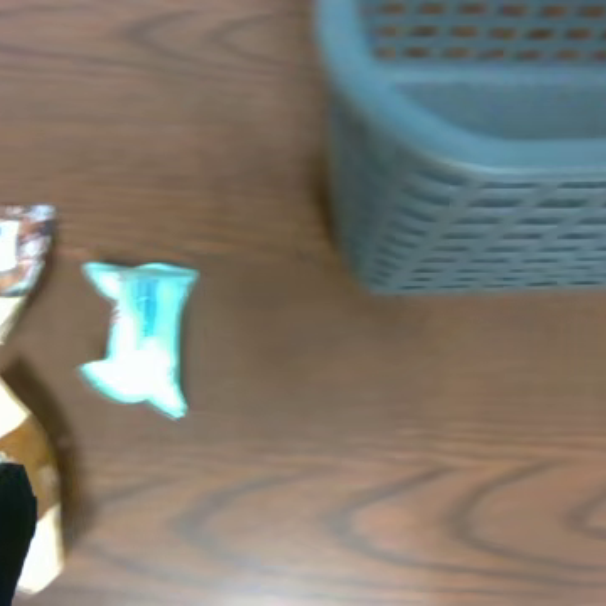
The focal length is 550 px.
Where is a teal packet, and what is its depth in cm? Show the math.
Position in the image: (132, 377)
Edge pixels: (129, 402), (140, 266)
Size in pixels = √((140 − 129)² + (402 − 266)²) = 136 px
Physical size ≈ 10.7 cm
Distance = focal length × physical size ÷ size in pixels = 550 × 10.7 ÷ 136 = 43.3 cm
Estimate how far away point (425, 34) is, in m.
0.460
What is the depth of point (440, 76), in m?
0.511
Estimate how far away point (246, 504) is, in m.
0.416
